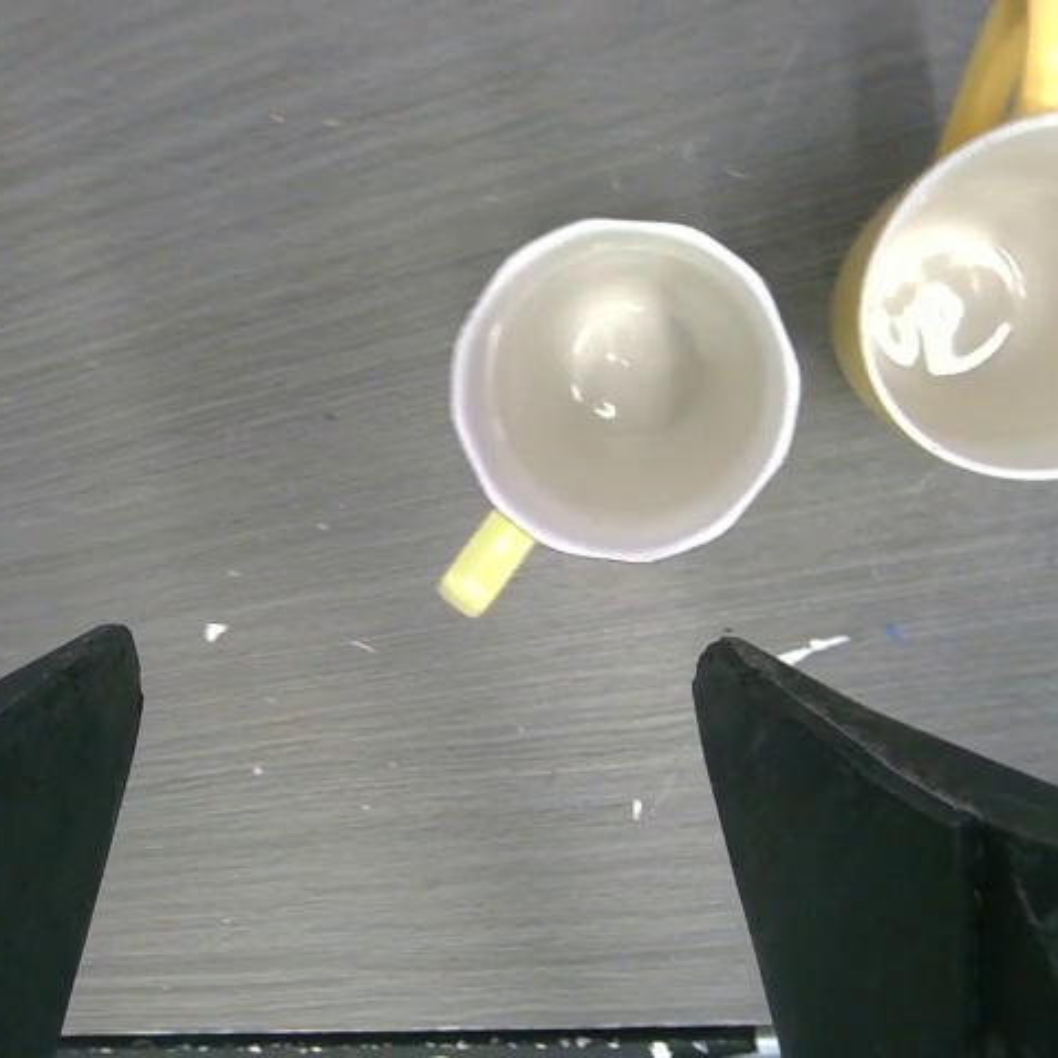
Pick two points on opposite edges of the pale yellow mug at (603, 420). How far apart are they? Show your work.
Actual span ≈ 8.2 cm
Endpoints: (450, 413), (791, 430)
Span in the image = √((791 - 450)² + (430 - 413)²) = 341 px
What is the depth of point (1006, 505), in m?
0.316
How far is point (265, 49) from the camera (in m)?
0.345
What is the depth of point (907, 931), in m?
0.084
